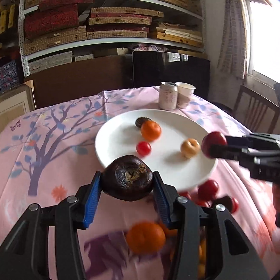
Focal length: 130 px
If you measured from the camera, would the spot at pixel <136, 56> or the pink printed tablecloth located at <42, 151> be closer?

the pink printed tablecloth located at <42, 151>

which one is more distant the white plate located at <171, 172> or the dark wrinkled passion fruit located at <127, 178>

the white plate

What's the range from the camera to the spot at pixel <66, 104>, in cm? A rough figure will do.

45 cm

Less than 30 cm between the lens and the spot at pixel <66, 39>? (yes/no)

no

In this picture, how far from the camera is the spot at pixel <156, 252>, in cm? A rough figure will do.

13 cm

